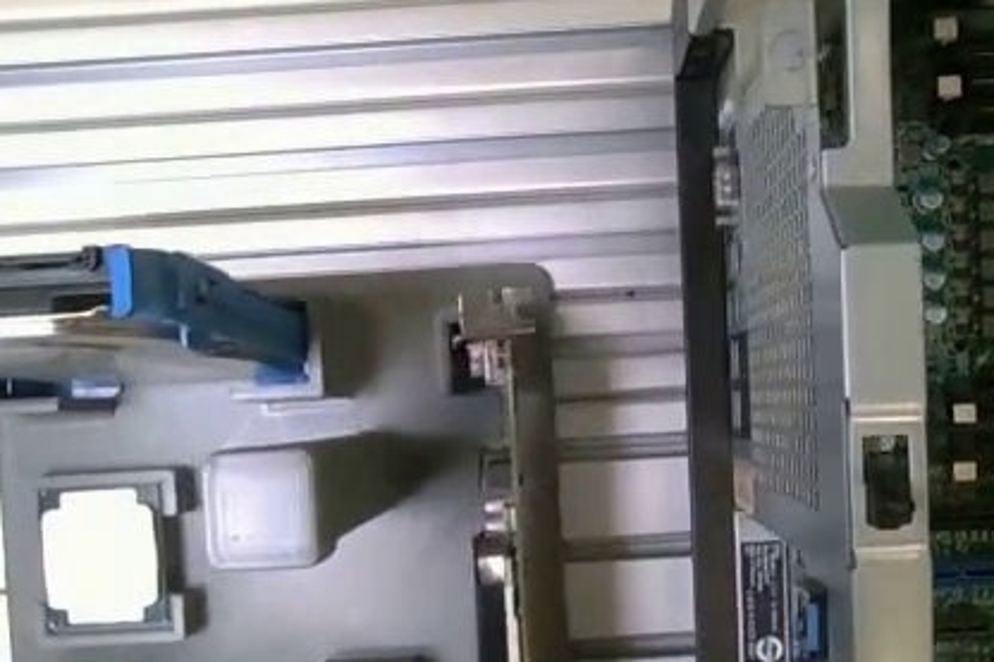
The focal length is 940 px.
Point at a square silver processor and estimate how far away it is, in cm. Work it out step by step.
Pixel: (108, 524)
Edge pixels: (110, 471), (115, 640)
Span in pixels = √((115 - 110)² + (640 - 471)²) = 169 px
Actual span ≈ 6.4 cm
Depth = focal length × actual span / span in pixels = 940 × 6.4 / 169 = 35.6 cm
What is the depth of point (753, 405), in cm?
30.8
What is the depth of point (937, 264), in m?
0.345
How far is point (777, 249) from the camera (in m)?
0.261
